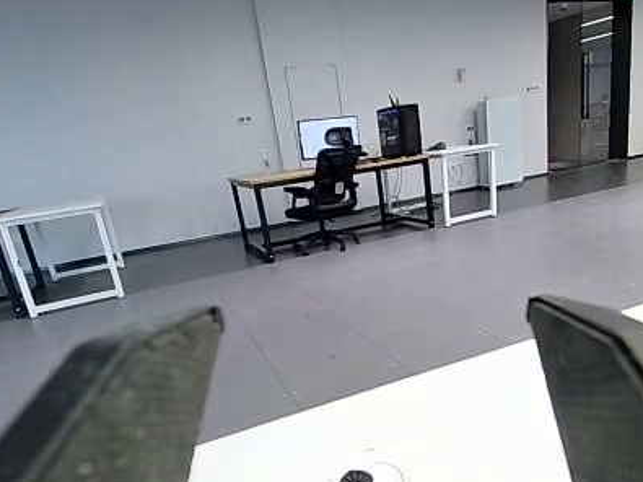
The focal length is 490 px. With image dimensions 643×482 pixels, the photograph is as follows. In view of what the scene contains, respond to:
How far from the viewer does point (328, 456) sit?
0.389 meters

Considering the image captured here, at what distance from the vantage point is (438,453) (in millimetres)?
378

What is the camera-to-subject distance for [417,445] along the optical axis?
390 millimetres

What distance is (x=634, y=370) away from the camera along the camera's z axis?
62 mm

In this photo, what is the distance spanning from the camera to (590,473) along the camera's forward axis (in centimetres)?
7.1

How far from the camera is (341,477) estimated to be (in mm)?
363

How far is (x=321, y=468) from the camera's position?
37.7 centimetres

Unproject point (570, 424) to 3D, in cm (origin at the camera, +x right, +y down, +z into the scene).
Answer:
(4.1, 3.0, 7.8)

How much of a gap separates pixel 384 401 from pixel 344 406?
39 millimetres

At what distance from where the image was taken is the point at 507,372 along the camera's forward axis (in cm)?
48.3

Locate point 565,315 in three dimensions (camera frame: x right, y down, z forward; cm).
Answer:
(4.1, 1.2, 8.0)

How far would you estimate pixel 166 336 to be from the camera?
0.254ft

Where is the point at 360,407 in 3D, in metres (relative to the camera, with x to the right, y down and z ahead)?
(0.037, 0.158, 0.450)
